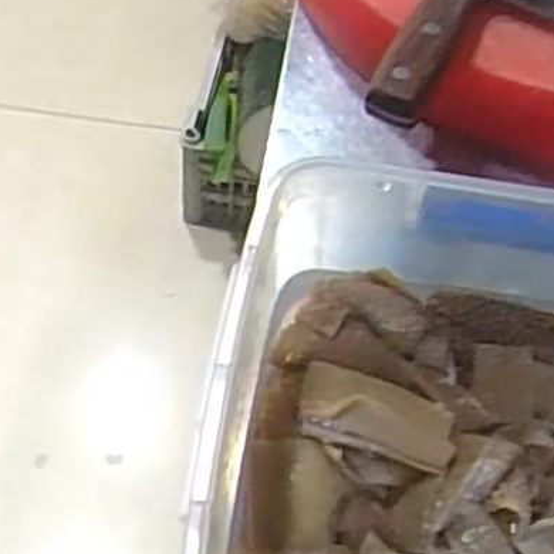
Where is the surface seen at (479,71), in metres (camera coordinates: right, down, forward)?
(0.107, -0.109, 0.507)

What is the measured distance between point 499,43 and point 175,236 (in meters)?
0.976

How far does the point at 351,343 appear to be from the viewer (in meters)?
0.432

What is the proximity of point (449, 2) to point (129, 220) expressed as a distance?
39.48 inches

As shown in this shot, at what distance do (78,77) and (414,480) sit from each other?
139.3 centimetres

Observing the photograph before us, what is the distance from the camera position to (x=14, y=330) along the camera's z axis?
138.6 centimetres

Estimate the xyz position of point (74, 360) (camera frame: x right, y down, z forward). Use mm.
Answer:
(-283, 116, 1359)

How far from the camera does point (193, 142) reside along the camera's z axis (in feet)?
4.342

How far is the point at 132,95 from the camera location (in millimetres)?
1618

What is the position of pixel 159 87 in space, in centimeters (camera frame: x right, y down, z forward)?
(-19.4, -31.4, 159.1)

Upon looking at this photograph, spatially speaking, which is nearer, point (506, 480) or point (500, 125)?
point (506, 480)

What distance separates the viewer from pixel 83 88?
5.397 feet

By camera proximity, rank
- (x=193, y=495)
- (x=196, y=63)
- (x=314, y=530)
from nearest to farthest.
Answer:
(x=193, y=495) → (x=314, y=530) → (x=196, y=63)

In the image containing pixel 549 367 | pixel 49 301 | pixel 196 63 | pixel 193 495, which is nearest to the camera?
pixel 193 495

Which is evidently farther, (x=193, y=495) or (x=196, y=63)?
(x=196, y=63)

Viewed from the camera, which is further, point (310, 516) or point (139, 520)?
point (139, 520)

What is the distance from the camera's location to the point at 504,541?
388mm

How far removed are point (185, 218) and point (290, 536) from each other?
109.3 cm

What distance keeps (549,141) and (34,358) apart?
968 mm

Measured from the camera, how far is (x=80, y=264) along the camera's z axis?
143.7 centimetres

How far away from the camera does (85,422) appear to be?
1.325 m

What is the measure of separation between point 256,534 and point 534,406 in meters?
0.134

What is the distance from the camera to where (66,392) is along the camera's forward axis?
4.394ft
